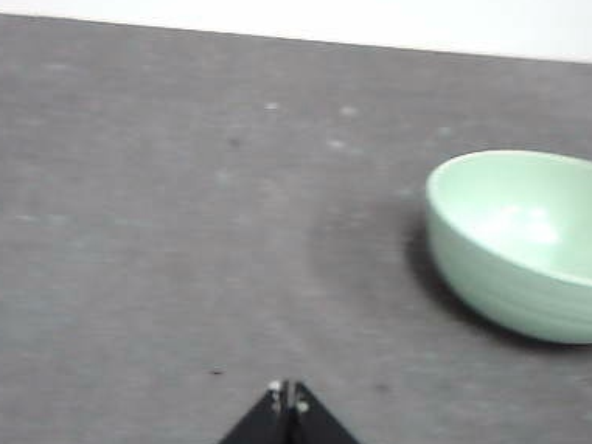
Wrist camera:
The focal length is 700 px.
Operator: Along the gripper's forward direction, how far do the fingertips have left to the pale green bowl @ <561, 247>?
a) 10.4 inches
b) 6.7 inches
c) 2.8 inches
d) 4.3 inches
Robot: a
Operator: The pale green bowl @ <561, 247>, relative to the gripper: left side or right side?
a) right
b) left
Robot: a
